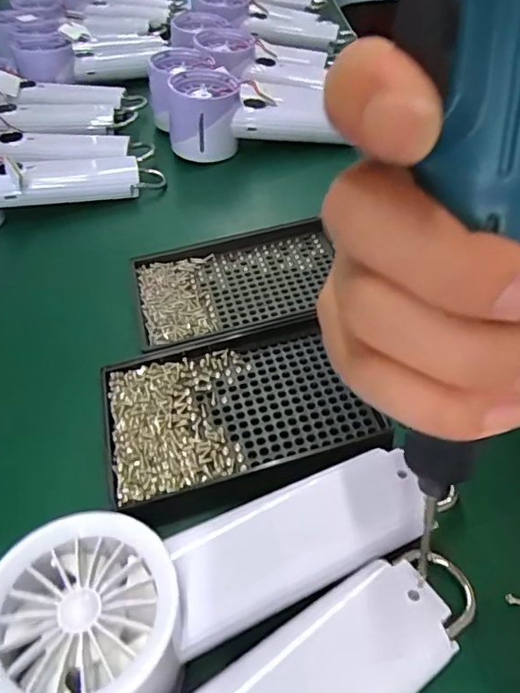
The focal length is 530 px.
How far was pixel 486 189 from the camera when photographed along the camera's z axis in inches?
4.40

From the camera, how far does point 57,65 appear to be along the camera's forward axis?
57.1 centimetres

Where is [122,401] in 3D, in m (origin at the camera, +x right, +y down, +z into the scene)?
(-0.073, 0.029, 0.288)

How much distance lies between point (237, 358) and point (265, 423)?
4.8cm

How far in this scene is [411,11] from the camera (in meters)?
0.099

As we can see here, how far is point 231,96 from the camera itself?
1.491ft

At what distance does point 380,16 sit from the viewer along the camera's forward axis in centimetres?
99.1

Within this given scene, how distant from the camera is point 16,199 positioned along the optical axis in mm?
432

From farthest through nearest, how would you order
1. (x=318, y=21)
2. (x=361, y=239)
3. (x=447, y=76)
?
(x=318, y=21) > (x=361, y=239) > (x=447, y=76)

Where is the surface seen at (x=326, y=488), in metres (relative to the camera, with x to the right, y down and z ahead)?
(0.029, 0.061, 0.230)

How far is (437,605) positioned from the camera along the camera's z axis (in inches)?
7.83

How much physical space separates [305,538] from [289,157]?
365 mm

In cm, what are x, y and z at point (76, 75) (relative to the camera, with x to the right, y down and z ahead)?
(-20.3, -29.9, 57.7)

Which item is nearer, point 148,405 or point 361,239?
point 361,239

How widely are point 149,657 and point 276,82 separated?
0.510 meters

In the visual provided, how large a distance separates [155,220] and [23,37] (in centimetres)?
33.7

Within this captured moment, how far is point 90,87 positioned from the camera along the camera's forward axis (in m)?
0.562

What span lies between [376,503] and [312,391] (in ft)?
0.250

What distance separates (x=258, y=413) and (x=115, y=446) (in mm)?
74

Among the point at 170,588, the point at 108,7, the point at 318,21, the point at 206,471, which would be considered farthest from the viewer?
the point at 108,7

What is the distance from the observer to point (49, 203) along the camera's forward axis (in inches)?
17.42

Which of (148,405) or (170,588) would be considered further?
(148,405)
